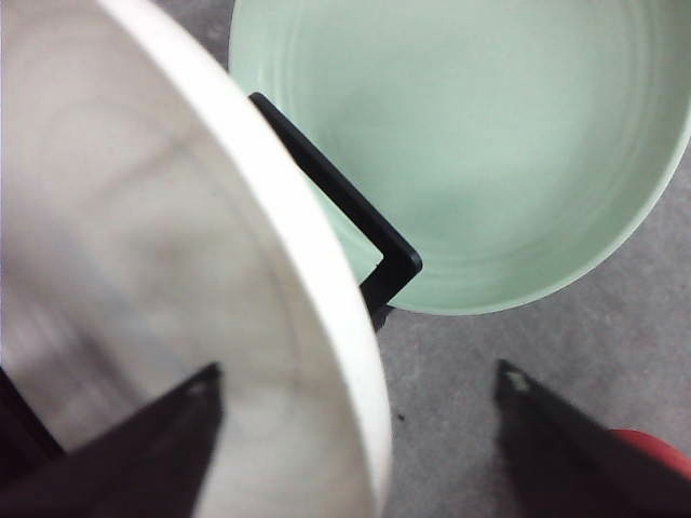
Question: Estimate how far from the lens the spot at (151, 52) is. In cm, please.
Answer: 8.4

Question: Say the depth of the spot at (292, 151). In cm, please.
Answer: 22.3

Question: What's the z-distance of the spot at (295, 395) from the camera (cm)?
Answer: 11.7

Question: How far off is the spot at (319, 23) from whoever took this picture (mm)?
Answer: 236

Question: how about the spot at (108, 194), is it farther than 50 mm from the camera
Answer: Yes

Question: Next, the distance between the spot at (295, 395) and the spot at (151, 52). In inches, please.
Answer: 3.1

